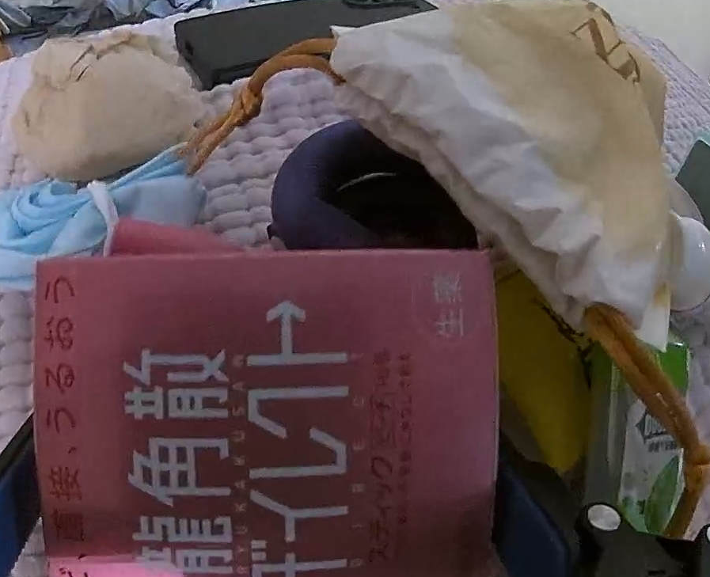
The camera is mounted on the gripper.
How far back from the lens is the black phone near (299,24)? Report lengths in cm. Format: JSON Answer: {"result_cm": 22.1}
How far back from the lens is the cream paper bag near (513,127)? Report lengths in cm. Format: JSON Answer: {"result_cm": 8.4}
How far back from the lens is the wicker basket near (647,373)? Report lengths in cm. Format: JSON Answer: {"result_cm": 7.6}
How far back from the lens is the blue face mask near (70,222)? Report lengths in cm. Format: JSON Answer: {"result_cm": 10.1}
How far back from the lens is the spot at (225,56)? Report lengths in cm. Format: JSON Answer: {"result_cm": 19.1}
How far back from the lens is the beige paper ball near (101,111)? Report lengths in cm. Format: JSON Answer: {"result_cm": 12.5}
